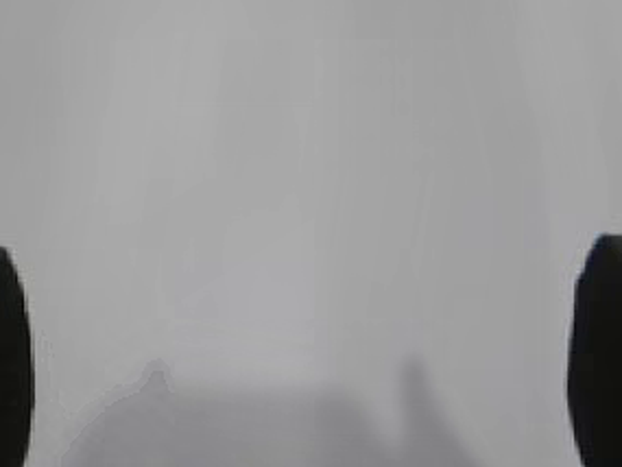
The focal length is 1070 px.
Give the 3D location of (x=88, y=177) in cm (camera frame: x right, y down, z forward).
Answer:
(-6.2, -1.6, 30.0)

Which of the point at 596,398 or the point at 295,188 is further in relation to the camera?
the point at 295,188

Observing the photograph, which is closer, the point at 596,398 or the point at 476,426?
the point at 596,398

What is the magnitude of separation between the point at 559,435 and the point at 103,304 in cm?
11.8

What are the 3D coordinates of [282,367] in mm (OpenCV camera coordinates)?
(-7, 33, 274)

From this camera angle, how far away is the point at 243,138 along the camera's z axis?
0.305 meters

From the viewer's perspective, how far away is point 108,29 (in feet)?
1.063

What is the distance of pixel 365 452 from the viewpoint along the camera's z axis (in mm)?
264

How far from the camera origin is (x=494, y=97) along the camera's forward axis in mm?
310

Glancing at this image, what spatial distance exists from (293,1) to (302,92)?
0.115 ft

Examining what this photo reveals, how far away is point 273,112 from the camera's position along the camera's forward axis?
1.013 ft

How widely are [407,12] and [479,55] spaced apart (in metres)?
0.027

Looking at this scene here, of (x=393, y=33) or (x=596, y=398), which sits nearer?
(x=596, y=398)

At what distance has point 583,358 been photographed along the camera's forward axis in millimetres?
119

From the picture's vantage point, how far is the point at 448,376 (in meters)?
0.272

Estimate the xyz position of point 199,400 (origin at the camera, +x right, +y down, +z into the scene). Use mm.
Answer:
(-27, 40, 270)

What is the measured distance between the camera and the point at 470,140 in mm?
304

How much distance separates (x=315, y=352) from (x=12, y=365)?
165mm

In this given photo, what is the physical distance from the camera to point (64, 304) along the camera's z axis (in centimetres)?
28.2

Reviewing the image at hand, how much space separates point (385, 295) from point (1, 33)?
0.144 m

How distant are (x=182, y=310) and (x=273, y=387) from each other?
0.031 metres
